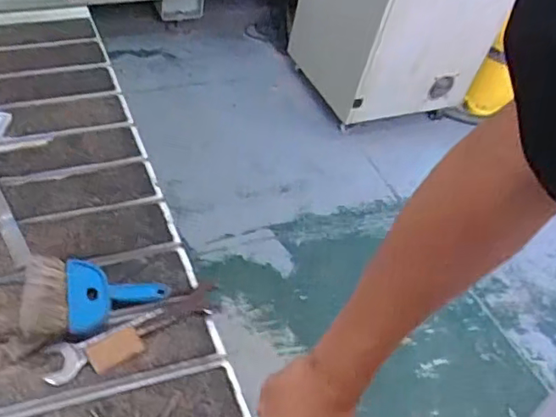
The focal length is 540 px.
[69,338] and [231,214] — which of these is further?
[231,214]

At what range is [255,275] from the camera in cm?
178.5

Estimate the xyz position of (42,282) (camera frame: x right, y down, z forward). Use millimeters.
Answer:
(-306, 96, 664)

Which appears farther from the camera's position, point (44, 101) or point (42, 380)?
point (44, 101)

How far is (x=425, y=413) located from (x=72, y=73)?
1.298 meters

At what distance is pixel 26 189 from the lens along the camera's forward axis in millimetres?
811

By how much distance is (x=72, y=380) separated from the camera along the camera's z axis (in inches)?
24.01

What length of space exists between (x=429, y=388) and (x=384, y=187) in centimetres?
85.9

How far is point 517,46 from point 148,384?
0.513 metres

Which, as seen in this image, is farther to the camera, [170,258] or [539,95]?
[170,258]

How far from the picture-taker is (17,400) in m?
0.581

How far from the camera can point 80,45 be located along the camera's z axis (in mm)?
1135

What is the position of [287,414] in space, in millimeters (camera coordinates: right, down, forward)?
(8, 186, 479)

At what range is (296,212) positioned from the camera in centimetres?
215.2

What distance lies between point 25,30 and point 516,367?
162.5 centimetres

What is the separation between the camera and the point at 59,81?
3.419 ft

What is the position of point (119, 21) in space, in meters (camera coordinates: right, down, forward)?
(-0.686, -0.796, 2.350)

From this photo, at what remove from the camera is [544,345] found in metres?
1.820

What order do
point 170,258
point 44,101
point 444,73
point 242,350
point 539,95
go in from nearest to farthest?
point 539,95 < point 170,258 < point 44,101 < point 242,350 < point 444,73

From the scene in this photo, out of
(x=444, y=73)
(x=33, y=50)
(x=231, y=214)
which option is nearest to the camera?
(x=33, y=50)

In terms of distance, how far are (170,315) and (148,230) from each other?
15.8cm

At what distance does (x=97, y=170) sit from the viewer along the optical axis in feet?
2.886

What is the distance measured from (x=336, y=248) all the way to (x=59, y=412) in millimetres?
1458
